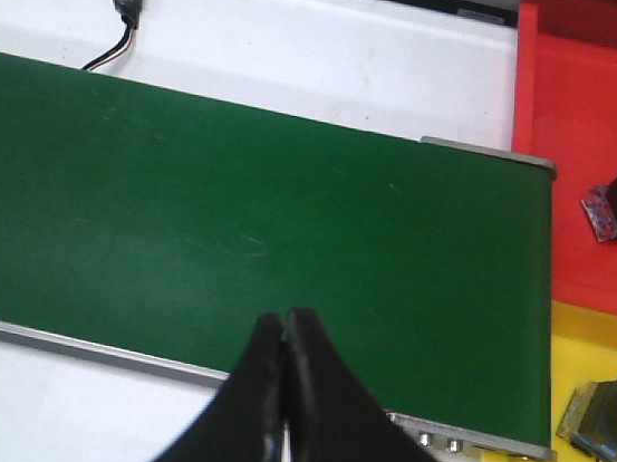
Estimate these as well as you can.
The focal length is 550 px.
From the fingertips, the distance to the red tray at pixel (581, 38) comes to 43.0 cm.
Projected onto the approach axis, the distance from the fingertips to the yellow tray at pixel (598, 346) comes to 18.9 cm.
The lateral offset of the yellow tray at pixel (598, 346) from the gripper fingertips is 18.7 cm right.
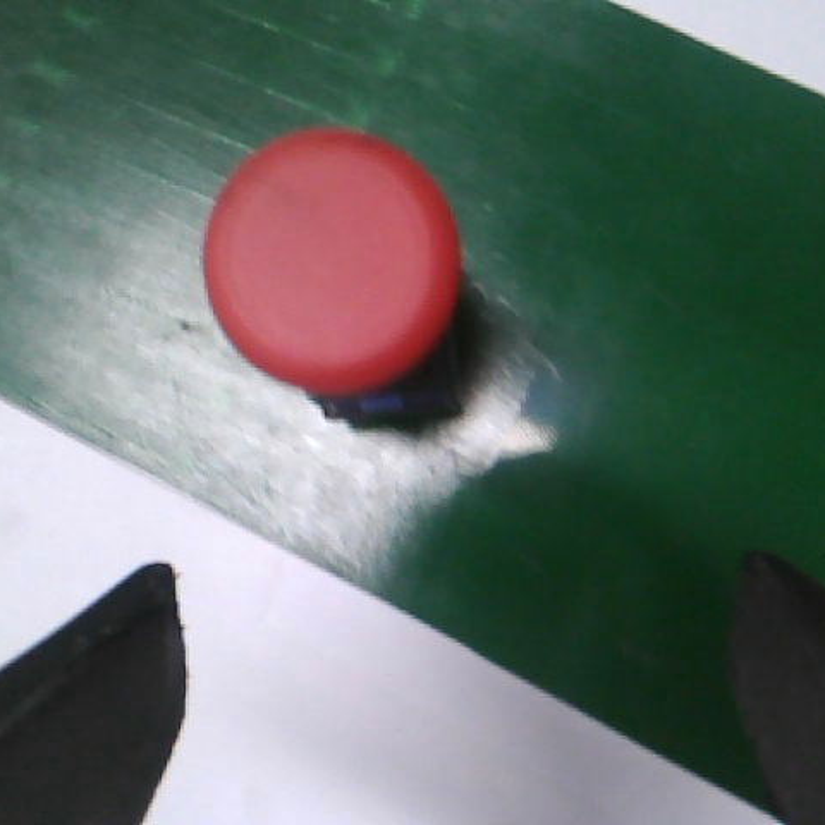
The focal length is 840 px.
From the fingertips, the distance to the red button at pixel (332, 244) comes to 5.6 cm.
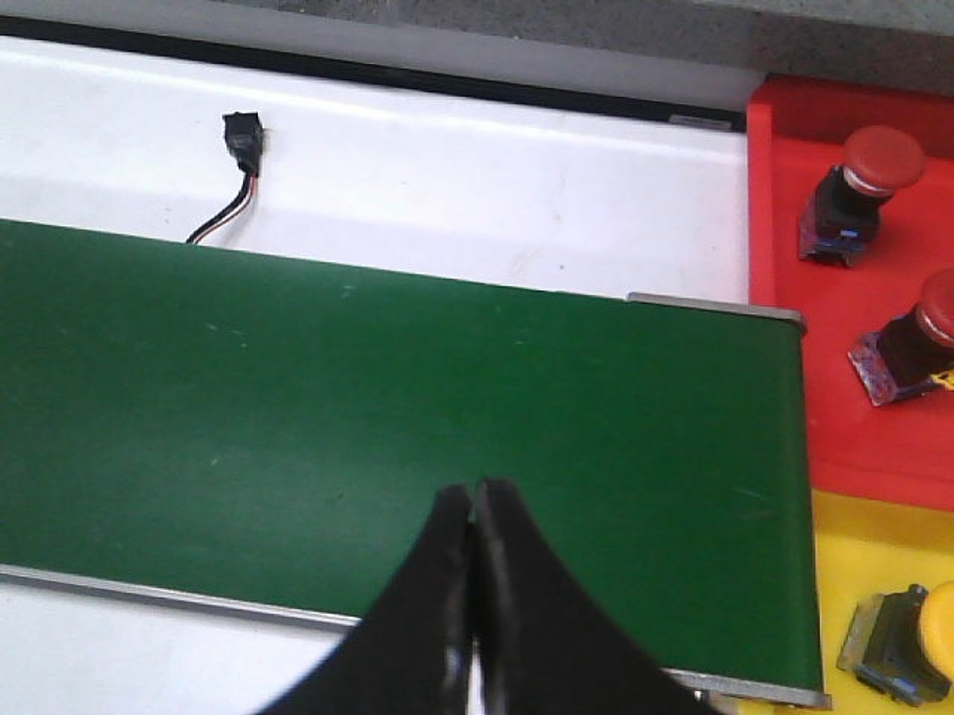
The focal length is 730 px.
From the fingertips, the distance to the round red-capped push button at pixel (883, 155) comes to 32.9 cm.
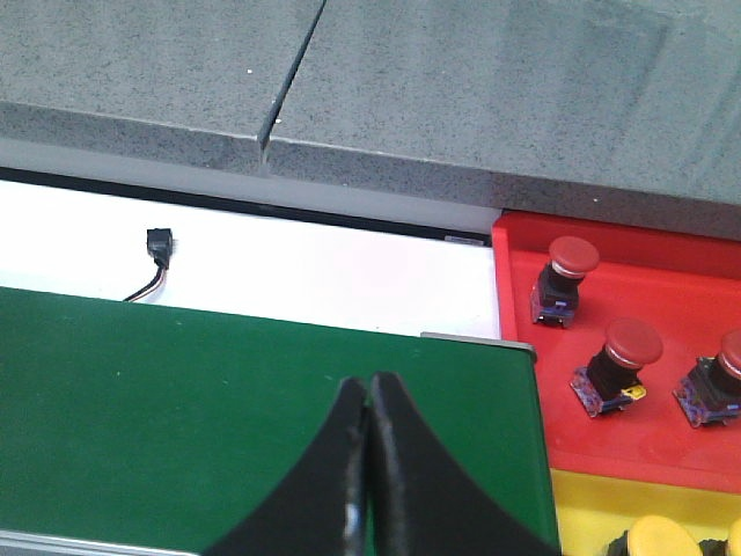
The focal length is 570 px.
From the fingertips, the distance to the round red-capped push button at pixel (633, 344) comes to 31.9 cm.
